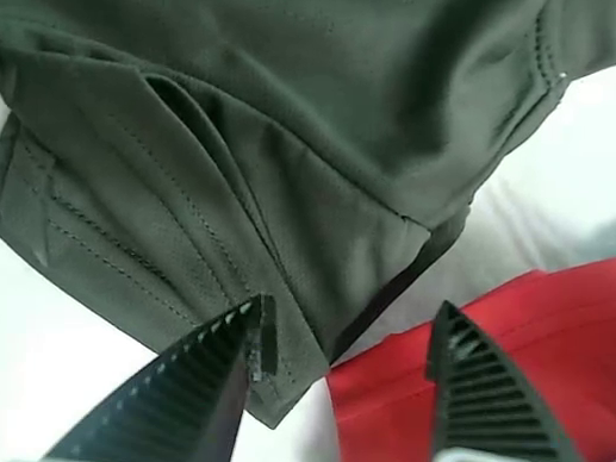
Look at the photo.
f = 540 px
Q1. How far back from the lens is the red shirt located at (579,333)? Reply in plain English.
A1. The camera is 0.145 meters from the red shirt located at (579,333).

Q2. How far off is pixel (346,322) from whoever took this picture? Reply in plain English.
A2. Its depth is about 0.172 meters.

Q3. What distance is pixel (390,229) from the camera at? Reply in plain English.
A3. Maybe 0.164 meters.

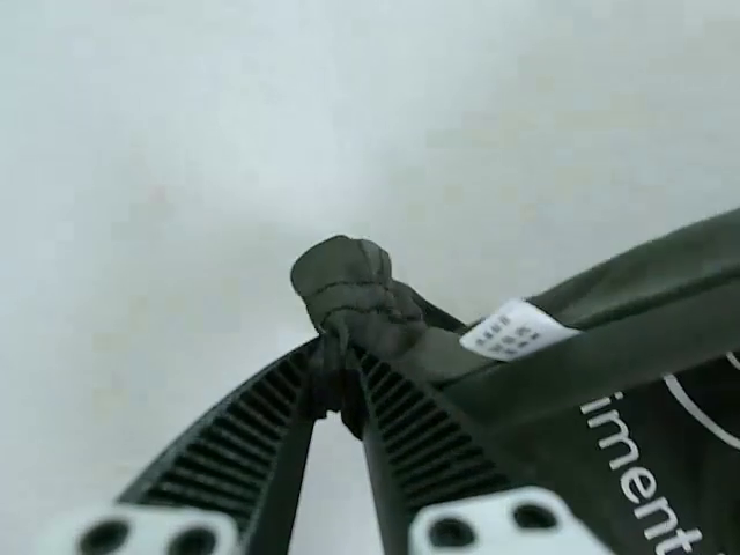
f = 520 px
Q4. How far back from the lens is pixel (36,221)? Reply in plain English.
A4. The camera is 0.316 meters from pixel (36,221).

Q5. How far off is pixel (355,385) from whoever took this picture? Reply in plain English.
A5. Its depth is about 0.120 meters.

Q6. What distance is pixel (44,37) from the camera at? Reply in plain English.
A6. Maybe 0.328 meters.

